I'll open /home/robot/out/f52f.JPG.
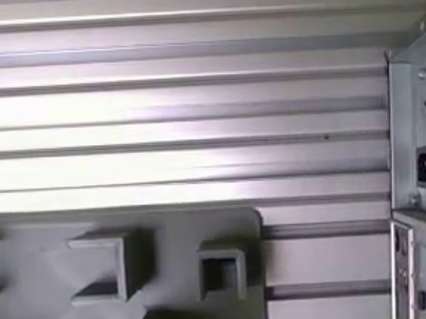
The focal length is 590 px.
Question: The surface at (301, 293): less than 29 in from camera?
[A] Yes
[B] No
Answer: A

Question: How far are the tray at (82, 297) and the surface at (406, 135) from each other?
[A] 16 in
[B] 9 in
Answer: B

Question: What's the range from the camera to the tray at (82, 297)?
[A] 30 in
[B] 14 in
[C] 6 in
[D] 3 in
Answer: B

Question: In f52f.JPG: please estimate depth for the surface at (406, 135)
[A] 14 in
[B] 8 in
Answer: A

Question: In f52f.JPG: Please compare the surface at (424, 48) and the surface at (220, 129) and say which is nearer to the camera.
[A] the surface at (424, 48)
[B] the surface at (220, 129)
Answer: A

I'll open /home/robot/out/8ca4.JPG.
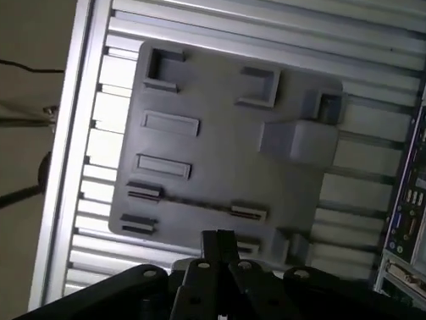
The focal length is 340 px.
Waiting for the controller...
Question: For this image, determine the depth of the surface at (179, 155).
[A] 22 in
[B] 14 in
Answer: B

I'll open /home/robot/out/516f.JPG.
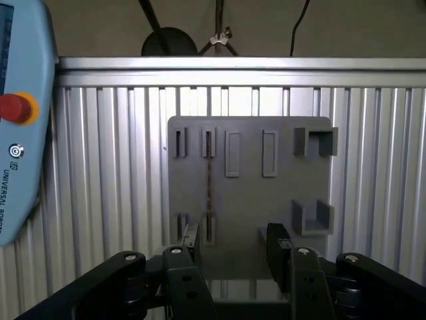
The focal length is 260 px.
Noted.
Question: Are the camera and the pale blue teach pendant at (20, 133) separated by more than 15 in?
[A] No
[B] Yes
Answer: A

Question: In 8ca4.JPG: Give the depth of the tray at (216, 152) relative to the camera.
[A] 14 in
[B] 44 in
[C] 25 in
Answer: A

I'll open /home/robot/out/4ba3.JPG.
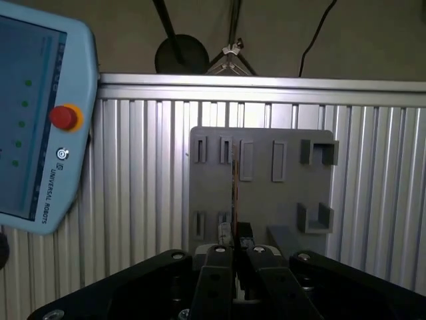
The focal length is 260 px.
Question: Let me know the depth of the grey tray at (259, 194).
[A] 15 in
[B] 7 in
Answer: A

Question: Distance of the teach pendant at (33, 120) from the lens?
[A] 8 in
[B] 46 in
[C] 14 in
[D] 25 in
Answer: C

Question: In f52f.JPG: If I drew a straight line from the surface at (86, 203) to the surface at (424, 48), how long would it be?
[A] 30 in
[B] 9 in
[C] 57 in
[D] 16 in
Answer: B

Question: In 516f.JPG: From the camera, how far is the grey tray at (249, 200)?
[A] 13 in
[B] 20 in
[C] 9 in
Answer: A

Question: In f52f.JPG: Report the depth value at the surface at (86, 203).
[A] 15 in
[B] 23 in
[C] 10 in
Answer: A

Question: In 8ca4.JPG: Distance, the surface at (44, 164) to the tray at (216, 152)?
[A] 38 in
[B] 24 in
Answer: A

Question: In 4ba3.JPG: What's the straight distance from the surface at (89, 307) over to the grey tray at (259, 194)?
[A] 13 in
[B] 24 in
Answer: A

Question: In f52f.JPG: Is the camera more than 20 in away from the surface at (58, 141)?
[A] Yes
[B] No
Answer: B

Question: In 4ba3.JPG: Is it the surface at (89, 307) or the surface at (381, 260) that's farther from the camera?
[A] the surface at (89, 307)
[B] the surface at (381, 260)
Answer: B

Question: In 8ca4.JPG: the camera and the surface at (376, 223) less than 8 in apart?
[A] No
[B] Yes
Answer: A

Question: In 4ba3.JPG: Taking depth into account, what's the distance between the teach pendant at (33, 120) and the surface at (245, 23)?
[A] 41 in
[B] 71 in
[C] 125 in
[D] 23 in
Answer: A

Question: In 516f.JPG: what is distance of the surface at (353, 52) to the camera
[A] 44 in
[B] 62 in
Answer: A

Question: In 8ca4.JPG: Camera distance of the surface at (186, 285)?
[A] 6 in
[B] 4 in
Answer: B

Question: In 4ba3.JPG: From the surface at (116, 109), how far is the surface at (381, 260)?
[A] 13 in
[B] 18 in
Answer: B

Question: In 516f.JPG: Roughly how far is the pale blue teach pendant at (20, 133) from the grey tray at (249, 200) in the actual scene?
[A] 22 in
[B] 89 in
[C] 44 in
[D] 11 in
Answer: D

